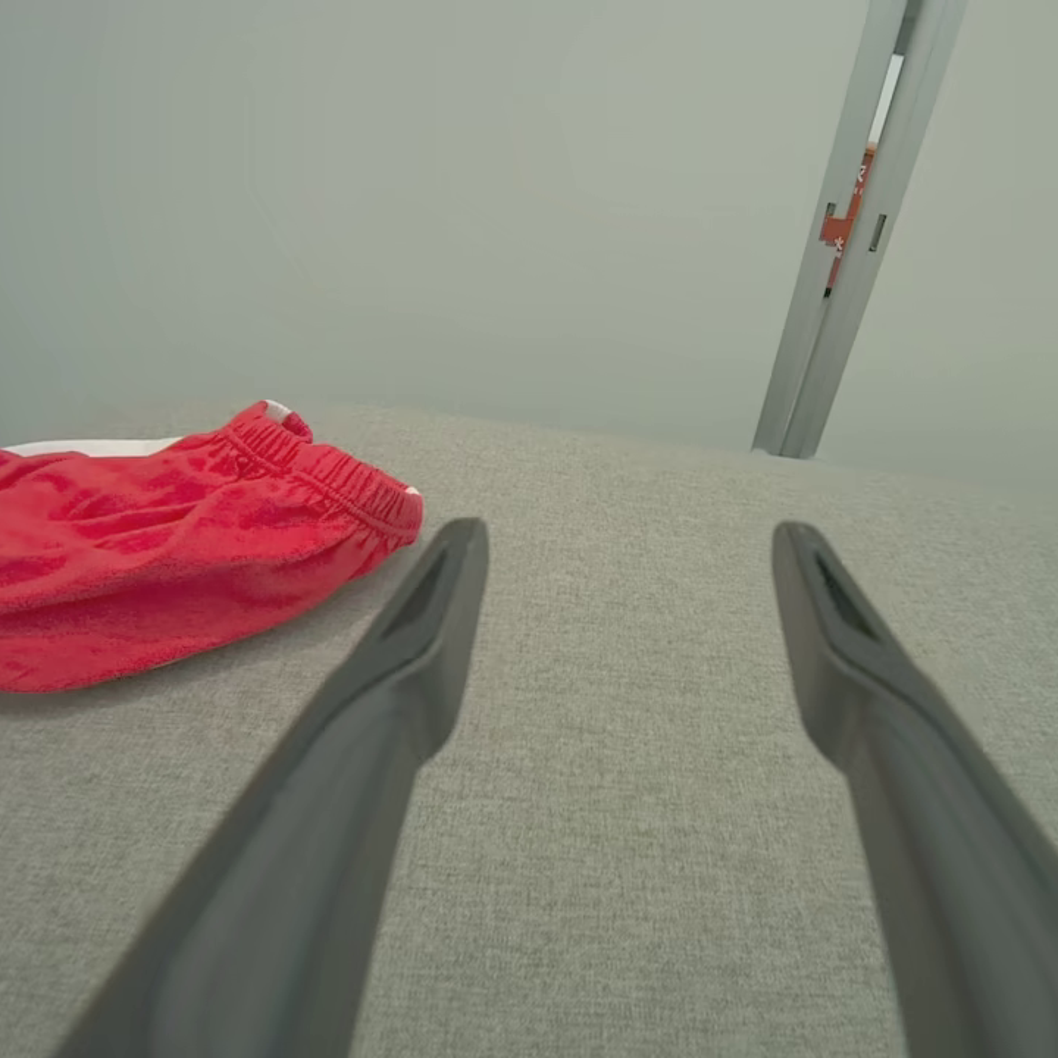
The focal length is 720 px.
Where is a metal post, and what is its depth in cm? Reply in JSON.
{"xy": [795, 363], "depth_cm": 75.5}
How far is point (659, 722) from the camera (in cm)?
25.3
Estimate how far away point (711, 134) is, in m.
0.65
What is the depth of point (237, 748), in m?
0.22
